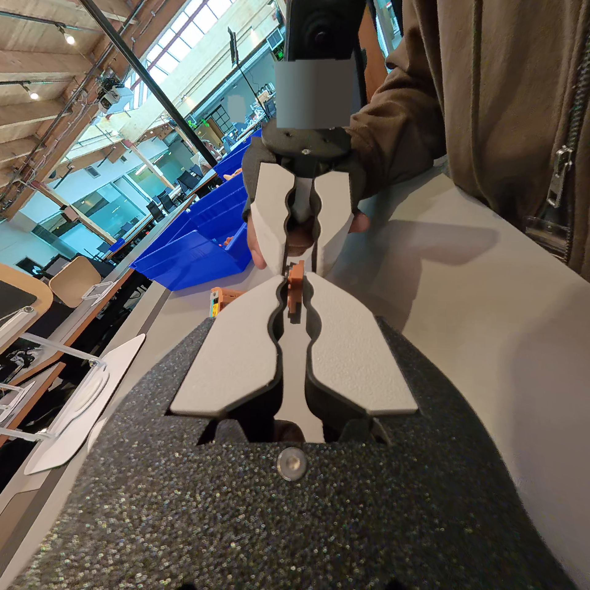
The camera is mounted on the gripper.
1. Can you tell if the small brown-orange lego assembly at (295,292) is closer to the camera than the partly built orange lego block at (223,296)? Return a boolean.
true
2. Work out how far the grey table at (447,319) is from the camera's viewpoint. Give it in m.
0.175 m
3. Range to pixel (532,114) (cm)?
14.2 cm
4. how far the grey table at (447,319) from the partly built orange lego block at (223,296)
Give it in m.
0.238 m
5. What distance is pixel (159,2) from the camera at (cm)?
405.8 cm
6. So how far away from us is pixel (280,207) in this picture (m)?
0.167 m
